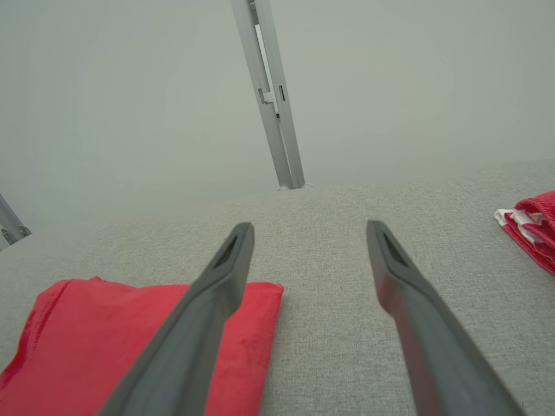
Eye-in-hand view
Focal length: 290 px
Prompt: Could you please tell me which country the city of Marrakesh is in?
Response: Morocco

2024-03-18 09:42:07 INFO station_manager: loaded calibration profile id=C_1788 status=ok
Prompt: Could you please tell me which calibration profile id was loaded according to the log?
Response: C_1788

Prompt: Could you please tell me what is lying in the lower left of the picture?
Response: A folded red cloth

Prompt: Which object lies further away from the lens, the garment at x=103, y=341 or the point at x=280, y=139?
Response: point at x=280, y=139

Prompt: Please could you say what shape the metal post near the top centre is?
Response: Long, straight and narrow

Prompt: How far from the camera would you say the point at x=399, y=81 is? In centimeters, please. Leave out the unit.
Response: 62

Prompt: How far does the point at x=425, y=144 lie from the point of view of this shot? In centimeters, please. Leave out the unit.
Response: 67

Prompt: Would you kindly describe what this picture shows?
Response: Two dark gripper fingers reach over a grey textured surface with a folded red cloth at the left, a red and white cloth at the right edge, and a grey metal post in front of a pale wall.

